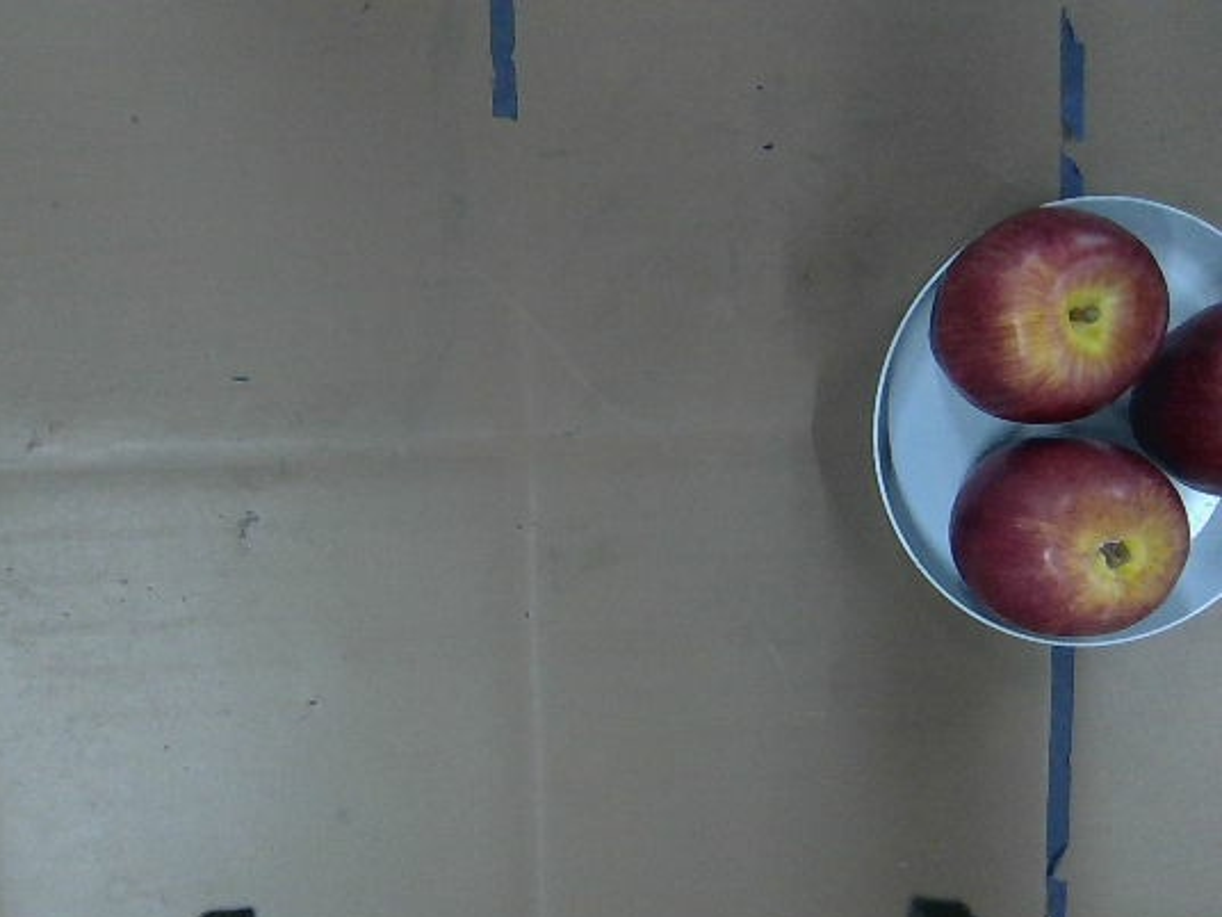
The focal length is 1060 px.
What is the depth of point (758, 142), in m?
0.427
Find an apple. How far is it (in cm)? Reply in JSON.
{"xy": [1052, 306], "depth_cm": 36.5}
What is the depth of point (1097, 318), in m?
0.367
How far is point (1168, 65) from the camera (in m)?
0.425
